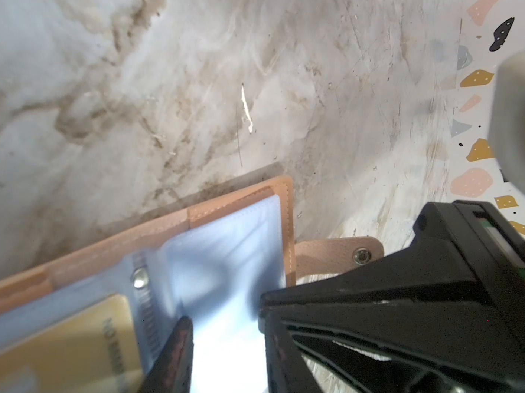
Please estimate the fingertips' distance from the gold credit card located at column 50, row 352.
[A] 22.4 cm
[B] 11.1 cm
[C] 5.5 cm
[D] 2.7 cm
C
